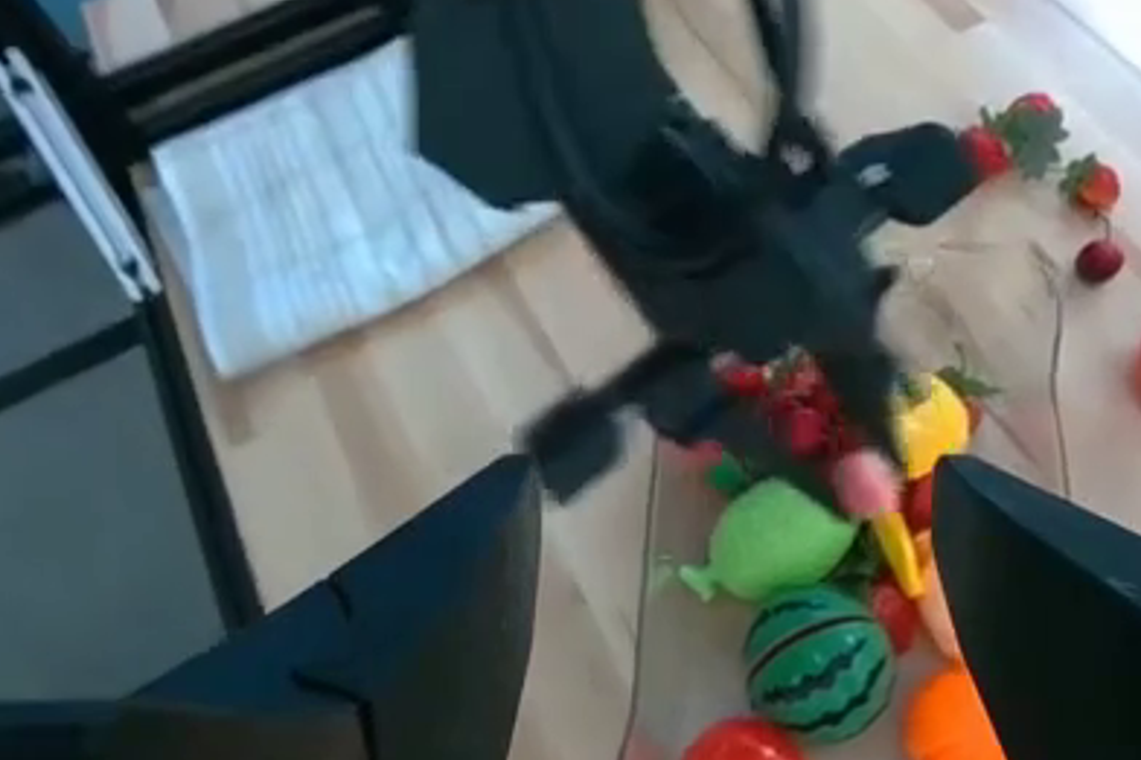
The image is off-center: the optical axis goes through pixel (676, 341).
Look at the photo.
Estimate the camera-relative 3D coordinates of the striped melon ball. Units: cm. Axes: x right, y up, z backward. (5.8, -12.7, -36.7)
